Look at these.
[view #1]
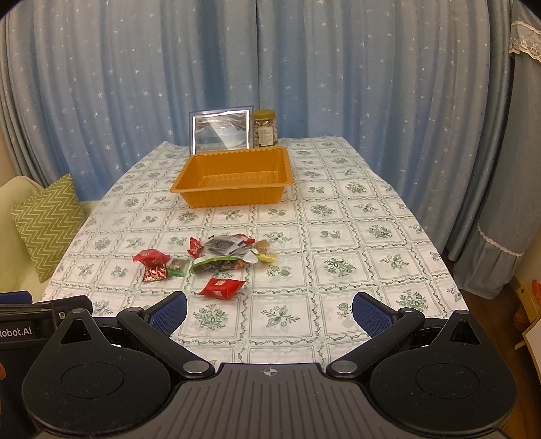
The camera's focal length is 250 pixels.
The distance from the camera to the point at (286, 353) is 0.294 metres.
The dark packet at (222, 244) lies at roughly 0.420 metres from the camera.
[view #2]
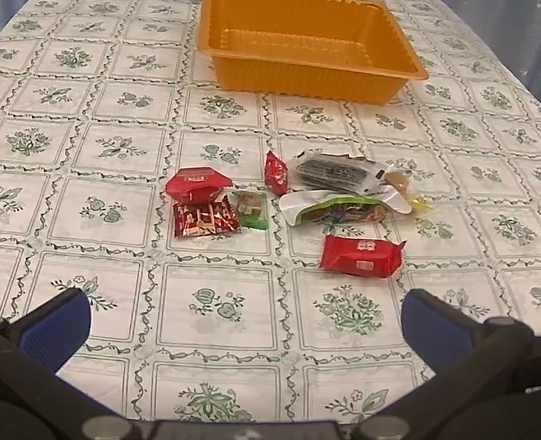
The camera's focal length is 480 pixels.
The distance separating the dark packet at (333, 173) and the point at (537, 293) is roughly 0.228 metres.
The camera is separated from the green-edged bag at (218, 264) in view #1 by 0.420 metres.
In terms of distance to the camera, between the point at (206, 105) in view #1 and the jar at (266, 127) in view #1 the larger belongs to the point at (206, 105) in view #1.
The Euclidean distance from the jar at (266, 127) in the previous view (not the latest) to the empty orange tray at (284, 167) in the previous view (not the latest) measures 0.301 metres.
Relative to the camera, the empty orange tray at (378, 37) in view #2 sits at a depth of 0.635 metres.
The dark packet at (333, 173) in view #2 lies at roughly 0.427 metres from the camera.
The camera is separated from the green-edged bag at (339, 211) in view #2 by 0.430 metres.
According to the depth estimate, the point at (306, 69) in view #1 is 0.836 metres from the camera.
